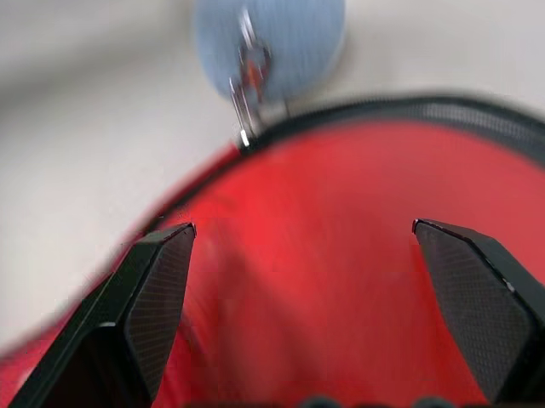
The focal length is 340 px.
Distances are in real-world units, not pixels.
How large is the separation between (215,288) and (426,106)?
0.121 m

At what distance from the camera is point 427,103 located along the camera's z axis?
0.489 feet

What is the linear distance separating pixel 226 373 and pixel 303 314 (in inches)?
1.18

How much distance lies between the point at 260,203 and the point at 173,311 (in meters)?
0.052

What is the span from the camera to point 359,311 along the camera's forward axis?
0.325ft

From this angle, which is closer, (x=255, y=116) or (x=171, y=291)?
(x=171, y=291)

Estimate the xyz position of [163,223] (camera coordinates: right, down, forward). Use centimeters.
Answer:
(-4.0, 0.8, 12.8)

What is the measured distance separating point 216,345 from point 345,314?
4.1 centimetres

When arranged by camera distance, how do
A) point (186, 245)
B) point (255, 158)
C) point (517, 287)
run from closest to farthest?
point (517, 287) → point (186, 245) → point (255, 158)

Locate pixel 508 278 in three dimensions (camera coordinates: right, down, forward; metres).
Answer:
(0.048, 0.015, 0.065)

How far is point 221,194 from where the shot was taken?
0.411 ft

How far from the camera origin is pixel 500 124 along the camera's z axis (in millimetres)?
141

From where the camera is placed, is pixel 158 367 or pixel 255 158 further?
pixel 255 158

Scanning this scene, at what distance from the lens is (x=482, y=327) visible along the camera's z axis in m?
0.071

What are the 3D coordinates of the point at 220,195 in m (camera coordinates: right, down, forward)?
(-0.018, -0.003, 0.125)

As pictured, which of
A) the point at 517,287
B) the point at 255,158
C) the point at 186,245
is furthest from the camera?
the point at 255,158

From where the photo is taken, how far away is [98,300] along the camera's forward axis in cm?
6.3

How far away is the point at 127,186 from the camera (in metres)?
0.164

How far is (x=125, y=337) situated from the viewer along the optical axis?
0.059 metres

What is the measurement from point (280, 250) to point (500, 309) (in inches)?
2.49

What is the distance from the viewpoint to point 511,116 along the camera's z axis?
0.141m

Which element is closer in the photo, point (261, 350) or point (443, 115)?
point (261, 350)

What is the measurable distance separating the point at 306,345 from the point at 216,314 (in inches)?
1.20
